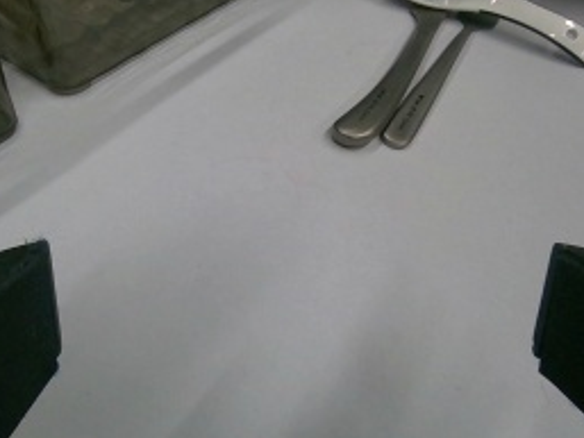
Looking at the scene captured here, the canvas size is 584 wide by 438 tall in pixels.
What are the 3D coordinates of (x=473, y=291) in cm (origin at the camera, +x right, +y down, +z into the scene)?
(6.4, 2.6, 18.0)

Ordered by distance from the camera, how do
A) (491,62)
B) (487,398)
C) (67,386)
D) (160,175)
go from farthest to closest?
1. (491,62)
2. (160,175)
3. (487,398)
4. (67,386)

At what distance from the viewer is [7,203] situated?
0.17 metres

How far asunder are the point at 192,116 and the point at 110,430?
134 mm

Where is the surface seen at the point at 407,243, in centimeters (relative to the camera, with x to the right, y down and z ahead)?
(4.3, 0.9, 18.9)

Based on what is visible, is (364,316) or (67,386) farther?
(364,316)

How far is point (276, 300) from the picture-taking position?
0.538 ft

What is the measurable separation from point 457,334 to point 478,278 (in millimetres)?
27

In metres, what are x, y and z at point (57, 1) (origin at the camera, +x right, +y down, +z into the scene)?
(-0.090, -0.083, 0.182)

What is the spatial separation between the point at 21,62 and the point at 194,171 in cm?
9.4

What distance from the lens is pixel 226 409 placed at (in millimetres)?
139

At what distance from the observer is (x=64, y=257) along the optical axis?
161 mm

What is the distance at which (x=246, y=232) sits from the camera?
7.09 inches

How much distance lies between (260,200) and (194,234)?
30 millimetres

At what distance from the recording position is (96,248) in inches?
6.50

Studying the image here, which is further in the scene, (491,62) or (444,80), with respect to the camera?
(491,62)

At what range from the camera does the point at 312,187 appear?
0.657 feet

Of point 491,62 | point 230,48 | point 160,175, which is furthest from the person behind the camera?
point 491,62

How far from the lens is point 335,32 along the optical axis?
27.9cm

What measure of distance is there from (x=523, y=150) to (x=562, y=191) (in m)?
0.03

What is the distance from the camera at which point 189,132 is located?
209mm

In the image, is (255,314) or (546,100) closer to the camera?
(255,314)
